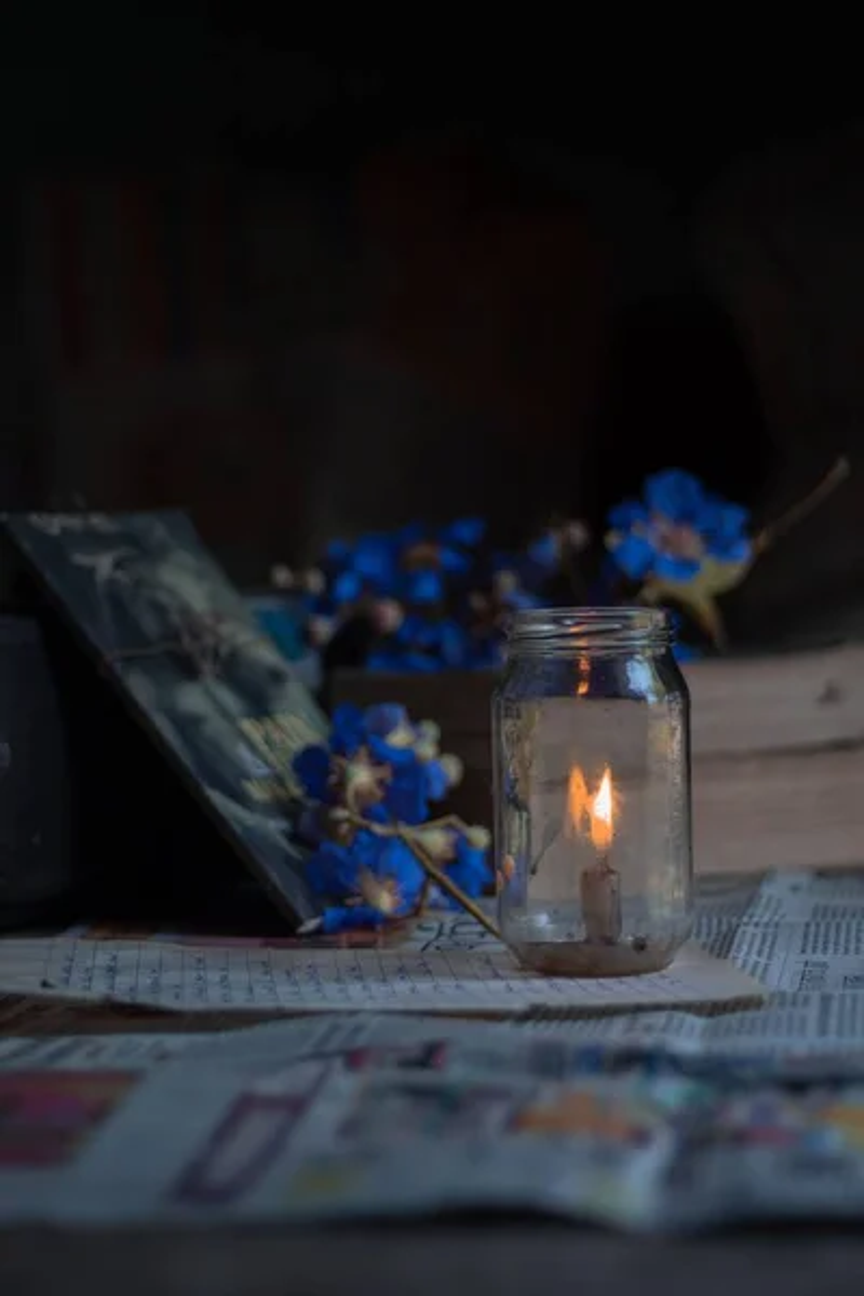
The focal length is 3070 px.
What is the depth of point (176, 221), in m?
1.47
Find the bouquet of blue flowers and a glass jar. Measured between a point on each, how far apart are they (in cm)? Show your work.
Bouquet of blue flowers: pixel (554, 569), depth ≈ 128.9 cm
Glass jar: pixel (592, 793), depth ≈ 102.7 cm
Gap in the image plane ≈ 8.2 cm
Depth gap = 128.9 - 102.7 = 26.2 cm
Distance = √(gap in the image plane² + depth gap²) = √(8.2² + 26.2²) = 27.5 cm
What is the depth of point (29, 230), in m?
1.45
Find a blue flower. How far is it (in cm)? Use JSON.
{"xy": [677, 530], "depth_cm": 123.0}
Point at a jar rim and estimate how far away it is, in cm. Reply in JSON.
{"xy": [590, 627], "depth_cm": 102.0}
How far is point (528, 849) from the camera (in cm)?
104.6
